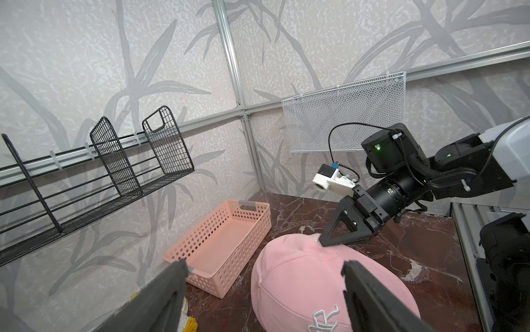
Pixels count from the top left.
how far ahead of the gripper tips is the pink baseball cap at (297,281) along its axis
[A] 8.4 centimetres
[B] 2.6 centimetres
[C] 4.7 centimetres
[A]

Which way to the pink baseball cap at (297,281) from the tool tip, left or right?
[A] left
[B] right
[B]

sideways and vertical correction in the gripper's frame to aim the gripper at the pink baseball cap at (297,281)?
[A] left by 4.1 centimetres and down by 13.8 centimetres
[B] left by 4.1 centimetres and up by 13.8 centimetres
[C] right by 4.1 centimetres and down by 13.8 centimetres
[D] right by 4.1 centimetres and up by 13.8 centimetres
[C]

